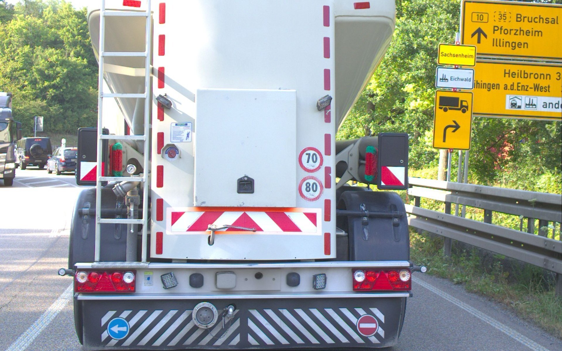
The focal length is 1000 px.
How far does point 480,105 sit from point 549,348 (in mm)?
7578

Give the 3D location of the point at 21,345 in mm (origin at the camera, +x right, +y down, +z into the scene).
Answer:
(-2033, 1366, 7923)

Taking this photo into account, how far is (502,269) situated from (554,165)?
1203cm

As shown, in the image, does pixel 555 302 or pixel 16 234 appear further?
pixel 16 234

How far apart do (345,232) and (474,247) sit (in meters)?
5.37

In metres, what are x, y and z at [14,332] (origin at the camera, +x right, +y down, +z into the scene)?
(-2.22, 1.34, 8.42)

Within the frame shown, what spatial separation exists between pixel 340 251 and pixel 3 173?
114ft

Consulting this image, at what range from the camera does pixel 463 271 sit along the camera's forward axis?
1225 cm

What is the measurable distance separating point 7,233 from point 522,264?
35.9 ft

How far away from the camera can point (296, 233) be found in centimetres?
717

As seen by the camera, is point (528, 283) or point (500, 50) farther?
point (500, 50)

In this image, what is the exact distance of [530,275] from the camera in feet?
35.9

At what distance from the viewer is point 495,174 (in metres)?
31.3

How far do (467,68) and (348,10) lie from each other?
811 centimetres

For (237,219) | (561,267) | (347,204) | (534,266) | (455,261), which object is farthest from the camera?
(455,261)

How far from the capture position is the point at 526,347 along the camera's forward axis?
8124 mm

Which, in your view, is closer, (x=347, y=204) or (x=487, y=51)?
(x=347, y=204)

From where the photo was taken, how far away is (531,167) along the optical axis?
27577 mm

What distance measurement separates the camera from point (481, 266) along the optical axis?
1237 cm

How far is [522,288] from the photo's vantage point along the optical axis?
431 inches

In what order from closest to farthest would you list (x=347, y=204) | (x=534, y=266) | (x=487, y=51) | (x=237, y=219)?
(x=237, y=219) → (x=347, y=204) → (x=534, y=266) → (x=487, y=51)

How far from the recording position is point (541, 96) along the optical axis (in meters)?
17.6

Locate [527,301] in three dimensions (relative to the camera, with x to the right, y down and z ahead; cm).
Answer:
(255, 132, 1029)
